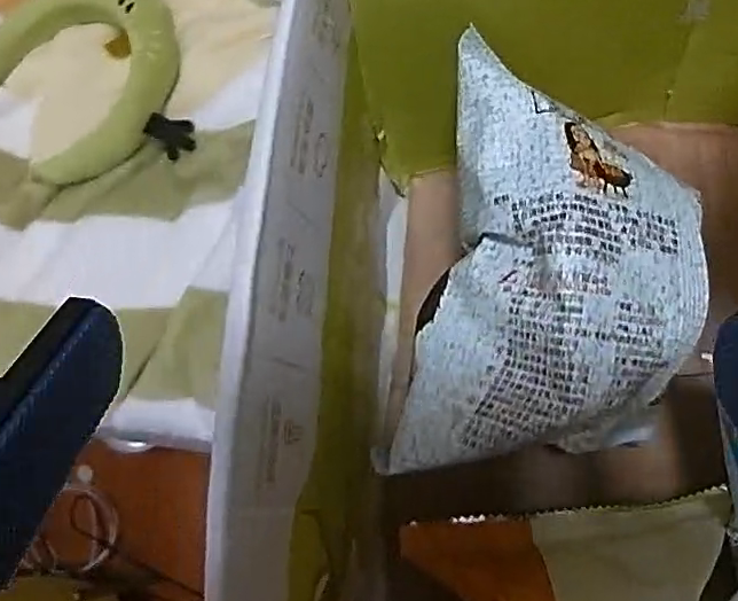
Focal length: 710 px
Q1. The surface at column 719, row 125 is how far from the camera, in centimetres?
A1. 21.8 centimetres, roughly.

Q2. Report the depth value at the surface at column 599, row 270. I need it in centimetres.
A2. It's 14.1 centimetres away.

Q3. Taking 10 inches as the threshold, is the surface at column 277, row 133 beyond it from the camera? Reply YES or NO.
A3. NO

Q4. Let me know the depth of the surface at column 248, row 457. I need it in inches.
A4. 4.8 inches.

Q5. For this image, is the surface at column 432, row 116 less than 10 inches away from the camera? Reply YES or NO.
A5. YES

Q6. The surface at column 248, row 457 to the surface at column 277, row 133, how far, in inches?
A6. About 2.4 inches.

